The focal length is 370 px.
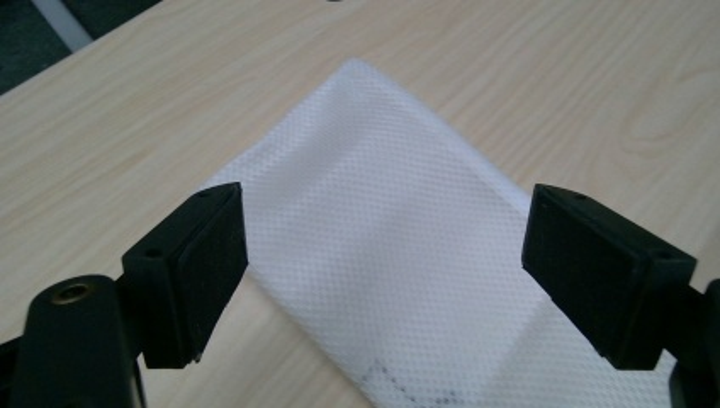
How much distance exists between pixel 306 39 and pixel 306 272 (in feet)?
0.610

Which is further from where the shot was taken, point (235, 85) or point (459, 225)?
point (235, 85)

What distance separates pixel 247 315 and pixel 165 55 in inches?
8.35

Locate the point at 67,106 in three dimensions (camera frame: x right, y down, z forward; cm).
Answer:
(-21.0, -7.0, 26.3)

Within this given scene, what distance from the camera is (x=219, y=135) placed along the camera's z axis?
0.833ft

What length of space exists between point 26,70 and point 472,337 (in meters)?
1.383

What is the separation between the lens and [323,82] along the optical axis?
273 millimetres

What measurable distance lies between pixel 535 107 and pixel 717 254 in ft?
0.462

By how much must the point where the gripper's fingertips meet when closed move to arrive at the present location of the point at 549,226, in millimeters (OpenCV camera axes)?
(38, -1, -19)

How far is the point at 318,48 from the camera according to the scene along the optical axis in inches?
11.28

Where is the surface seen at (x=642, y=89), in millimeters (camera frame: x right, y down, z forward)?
(213, -85, 272)

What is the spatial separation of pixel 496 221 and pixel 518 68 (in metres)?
0.131

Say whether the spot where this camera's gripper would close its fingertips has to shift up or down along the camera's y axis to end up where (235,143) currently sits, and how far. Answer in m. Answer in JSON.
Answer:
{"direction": "up", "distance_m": 0.047}

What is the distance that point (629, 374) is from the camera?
19.5 centimetres

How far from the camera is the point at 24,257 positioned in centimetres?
21.8

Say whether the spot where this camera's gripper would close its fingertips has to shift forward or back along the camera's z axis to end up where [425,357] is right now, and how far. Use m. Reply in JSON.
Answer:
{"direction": "forward", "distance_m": 0.086}

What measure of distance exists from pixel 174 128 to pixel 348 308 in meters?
0.173

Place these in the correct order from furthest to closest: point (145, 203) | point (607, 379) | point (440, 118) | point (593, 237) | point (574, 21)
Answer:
point (574, 21)
point (440, 118)
point (145, 203)
point (607, 379)
point (593, 237)

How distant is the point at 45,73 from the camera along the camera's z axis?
274 mm

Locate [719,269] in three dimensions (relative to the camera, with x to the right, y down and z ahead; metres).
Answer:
(0.215, 0.039, 0.218)

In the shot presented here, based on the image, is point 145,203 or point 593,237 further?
point 145,203

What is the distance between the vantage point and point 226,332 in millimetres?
203

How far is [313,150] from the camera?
0.817 feet

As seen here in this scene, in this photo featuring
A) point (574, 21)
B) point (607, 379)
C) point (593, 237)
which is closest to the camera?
point (593, 237)

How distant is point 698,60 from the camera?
0.284 metres

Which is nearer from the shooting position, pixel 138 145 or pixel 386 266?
pixel 386 266

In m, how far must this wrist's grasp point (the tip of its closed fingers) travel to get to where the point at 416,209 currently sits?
0.123
